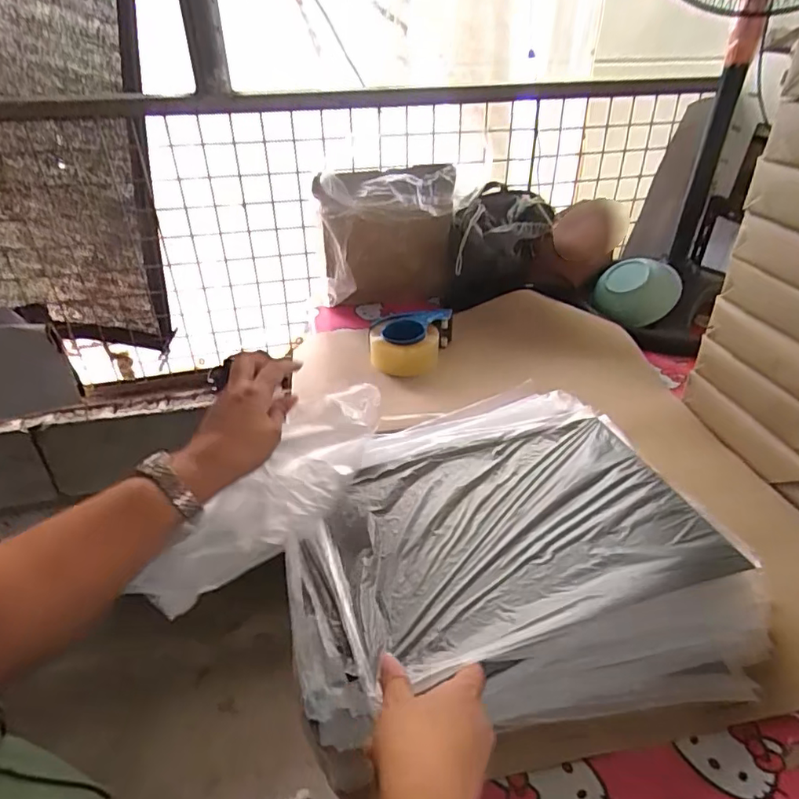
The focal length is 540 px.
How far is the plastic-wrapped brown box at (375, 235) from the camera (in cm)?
109.9
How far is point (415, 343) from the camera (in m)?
0.940
